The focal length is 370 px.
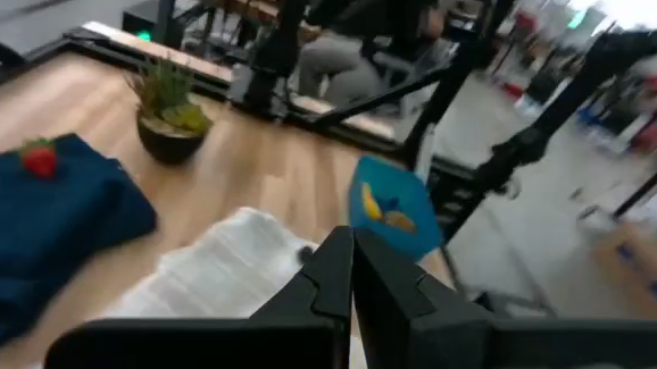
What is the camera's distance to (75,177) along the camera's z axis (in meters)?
0.438

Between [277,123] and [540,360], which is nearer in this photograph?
[540,360]

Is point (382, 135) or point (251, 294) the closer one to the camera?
point (251, 294)

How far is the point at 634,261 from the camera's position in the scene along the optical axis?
9.217 feet

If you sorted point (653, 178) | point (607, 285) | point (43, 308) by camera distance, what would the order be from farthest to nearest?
1. point (653, 178)
2. point (607, 285)
3. point (43, 308)

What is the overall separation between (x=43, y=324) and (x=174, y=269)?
11.2 cm

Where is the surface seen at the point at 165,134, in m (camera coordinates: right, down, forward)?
(-0.227, -0.070, 0.507)

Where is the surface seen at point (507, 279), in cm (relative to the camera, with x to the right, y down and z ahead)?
(122.7, 65.5, 253.4)

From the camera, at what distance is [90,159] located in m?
0.475

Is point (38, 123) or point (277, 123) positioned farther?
point (277, 123)

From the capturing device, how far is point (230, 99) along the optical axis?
76.8 centimetres

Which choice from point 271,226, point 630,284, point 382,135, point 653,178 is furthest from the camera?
point 653,178

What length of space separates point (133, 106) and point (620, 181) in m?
4.697

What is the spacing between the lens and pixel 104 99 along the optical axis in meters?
0.617

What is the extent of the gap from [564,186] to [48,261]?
504.7cm

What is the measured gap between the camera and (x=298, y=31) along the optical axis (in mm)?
710

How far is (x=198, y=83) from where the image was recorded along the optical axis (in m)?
0.776

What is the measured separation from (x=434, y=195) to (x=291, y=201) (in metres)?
0.484

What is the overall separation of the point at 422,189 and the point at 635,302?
2.996 meters

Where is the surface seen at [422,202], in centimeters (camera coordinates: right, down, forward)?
(16.4, 3.2, 64.7)

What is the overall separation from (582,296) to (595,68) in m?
2.580

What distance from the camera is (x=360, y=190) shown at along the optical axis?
1.954 ft

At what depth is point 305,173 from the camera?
681 millimetres
